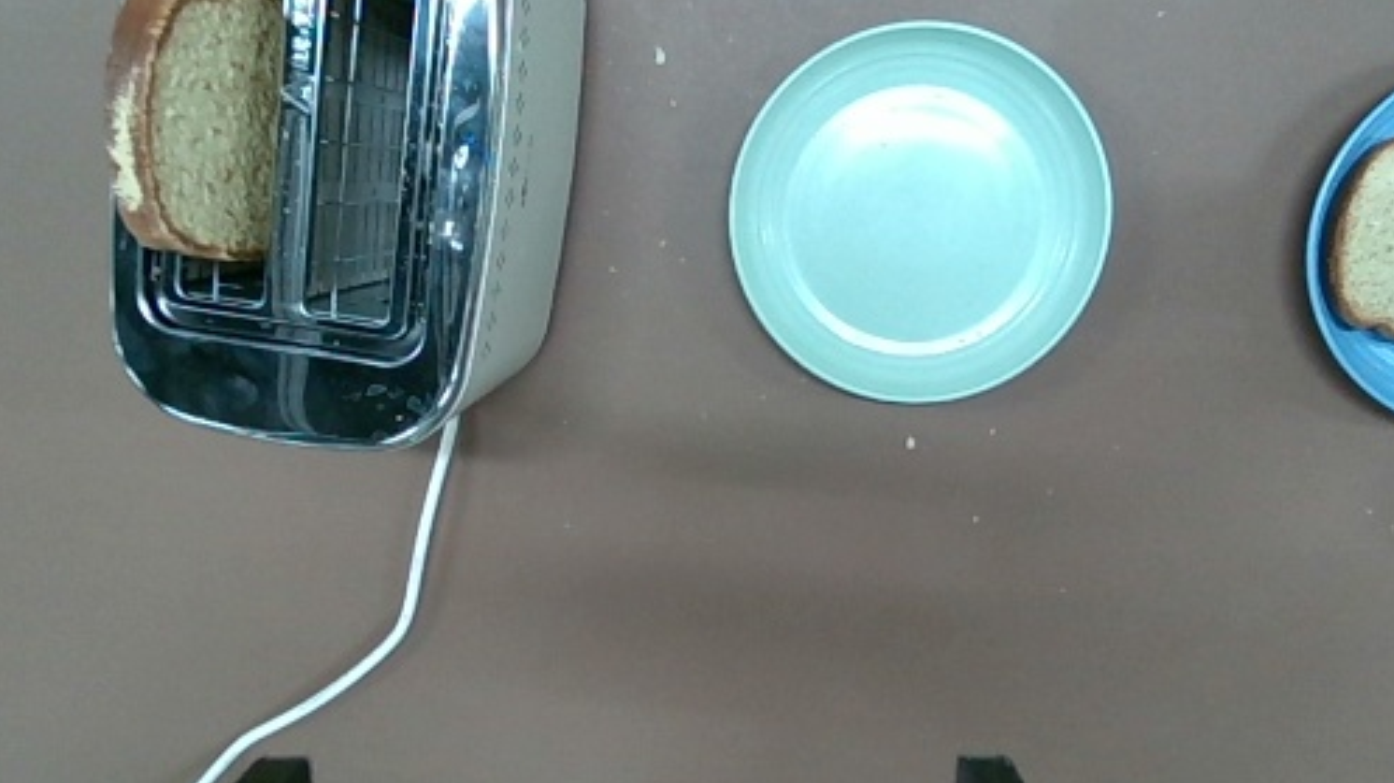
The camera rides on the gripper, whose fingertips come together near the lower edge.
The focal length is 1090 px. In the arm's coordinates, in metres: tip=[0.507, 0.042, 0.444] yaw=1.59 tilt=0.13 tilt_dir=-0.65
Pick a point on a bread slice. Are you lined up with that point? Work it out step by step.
Bread slice: pixel (197, 46)
Going straight down, the gripper lands at: (756, 324)
Offset right in the picture ≈ -0.194 m
Offset up in the picture ≈ 0.137 m
Picture right, in the arm's axes = (cos(yaw), sin(yaw)) = (cos(1.59), sin(1.59)) = (-0.019, 1.000)
Picture up, in the arm's axes = (-sin(yaw), cos(yaw)) = (-1.000, -0.019)
Move = offset right * picture right + offset up * picture up = -0.194 * (-0.019, 1.000) + 0.137 * (-1.000, -0.019) = (-0.133, -0.197) m
New position = tip + move = (0.507, 0.042) + (-0.133, -0.197) = (0.374, -0.155) m
Distance to move = sqrt((-0.133)^2 + (-0.197)^2) = 0.238 m
Lined up (within 0.02 m)? 0.238 >= 0.02, so no
